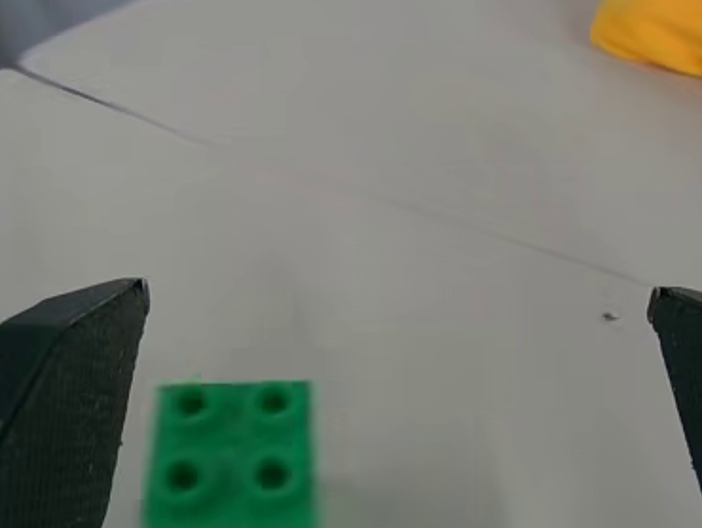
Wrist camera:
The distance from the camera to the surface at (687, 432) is 0.092 m.
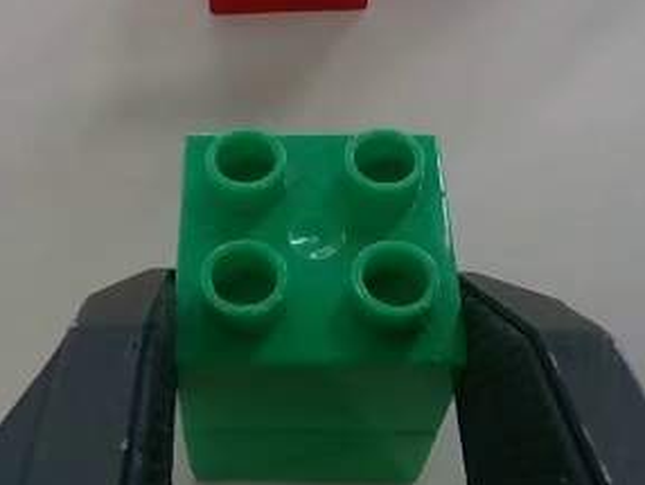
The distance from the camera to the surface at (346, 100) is 0.158 m.
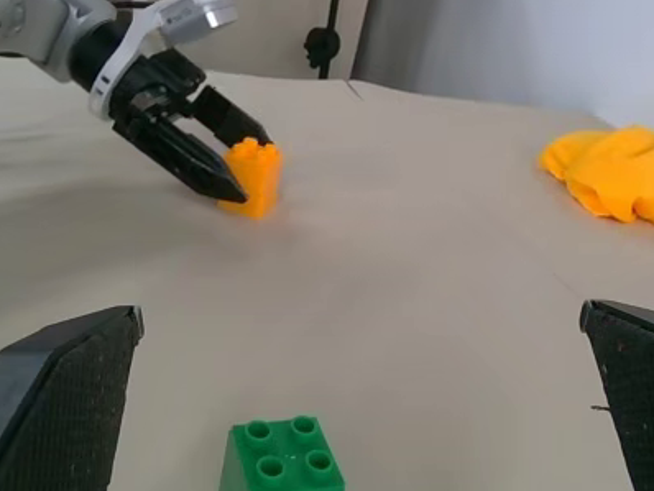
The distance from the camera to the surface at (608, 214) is 0.565 m.
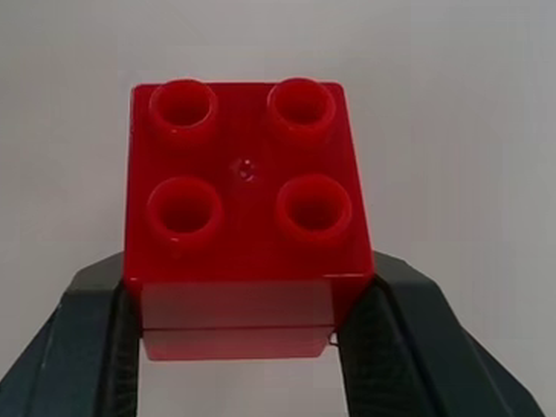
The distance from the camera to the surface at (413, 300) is 0.075 m.
